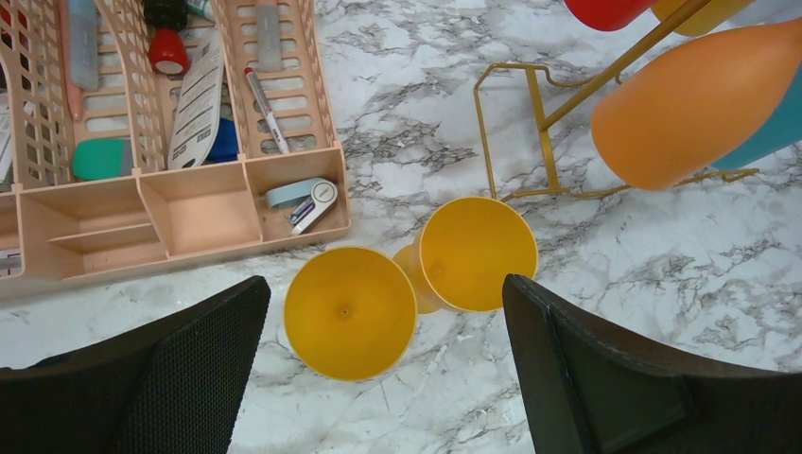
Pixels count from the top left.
How far across, left or right, is the rack at x=154, y=221 from the jaws?
Options: 19.8 cm right | 19.8 cm left
Answer:
19.8 cm left
How far forward is the rack at x=154, y=221, measured from the fingertips along where the gripper points?
Options: 14.2 cm | 26.6 cm
Answer:
14.2 cm
